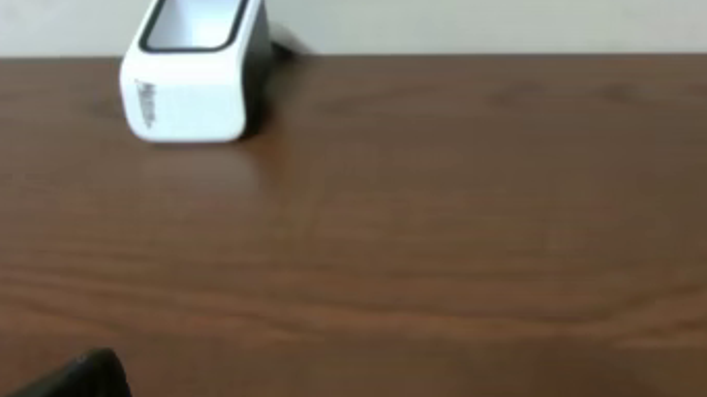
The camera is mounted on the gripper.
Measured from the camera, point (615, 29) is 55.9 centimetres away.
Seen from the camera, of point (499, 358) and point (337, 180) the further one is point (337, 180).
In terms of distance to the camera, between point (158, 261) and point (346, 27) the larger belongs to point (346, 27).
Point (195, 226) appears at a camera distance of 41.9 centimetres.
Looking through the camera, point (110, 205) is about 45.0 centimetres away.
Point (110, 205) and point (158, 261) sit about 7.7 centimetres from each other.
